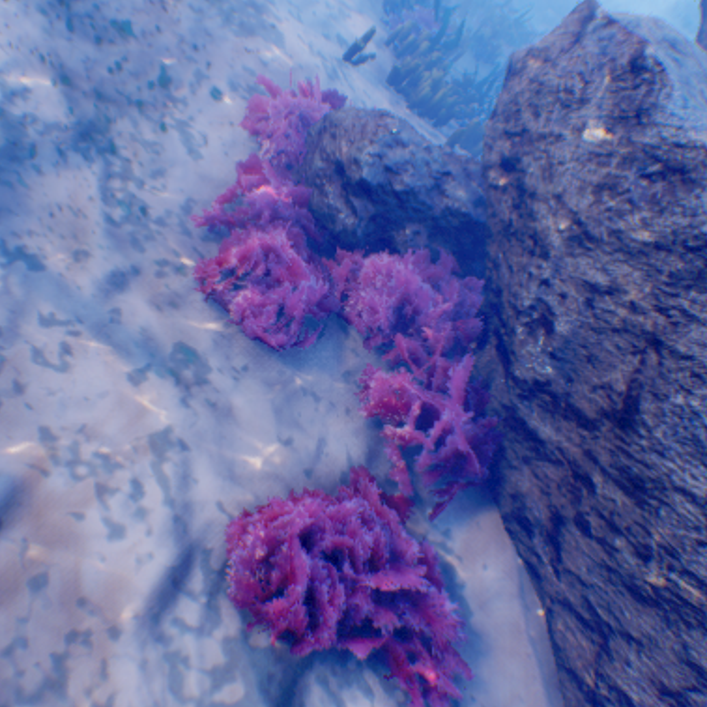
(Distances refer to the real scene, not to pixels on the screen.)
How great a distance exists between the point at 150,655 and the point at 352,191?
4533 mm

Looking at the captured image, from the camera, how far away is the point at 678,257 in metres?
4.36

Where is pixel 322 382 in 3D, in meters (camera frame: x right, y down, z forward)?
(-0.30, 0.27, 5.61)

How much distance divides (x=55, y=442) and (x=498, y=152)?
4.86 metres

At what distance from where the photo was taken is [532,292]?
5.20 m

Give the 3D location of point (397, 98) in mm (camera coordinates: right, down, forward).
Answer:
(749, -4459, 10398)

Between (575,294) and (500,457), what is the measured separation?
1658mm

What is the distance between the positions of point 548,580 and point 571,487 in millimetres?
929

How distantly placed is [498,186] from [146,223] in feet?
11.4

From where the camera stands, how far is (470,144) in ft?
35.4

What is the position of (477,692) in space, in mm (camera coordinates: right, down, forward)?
(938, 2580, 4646)

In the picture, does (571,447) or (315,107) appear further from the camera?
(315,107)

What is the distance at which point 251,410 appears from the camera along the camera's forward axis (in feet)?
16.7

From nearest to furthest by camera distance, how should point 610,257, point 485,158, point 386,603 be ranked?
point 386,603 → point 610,257 → point 485,158

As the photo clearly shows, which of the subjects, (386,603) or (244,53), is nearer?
(386,603)

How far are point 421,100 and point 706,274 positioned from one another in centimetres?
720

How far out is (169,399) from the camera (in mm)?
4768

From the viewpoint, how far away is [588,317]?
16.0 ft

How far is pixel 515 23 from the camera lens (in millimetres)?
16028

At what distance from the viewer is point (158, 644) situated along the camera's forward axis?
3.71m

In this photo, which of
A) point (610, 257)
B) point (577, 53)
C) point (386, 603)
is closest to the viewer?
point (386, 603)

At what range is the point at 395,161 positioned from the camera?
238 inches

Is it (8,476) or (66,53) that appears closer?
(8,476)
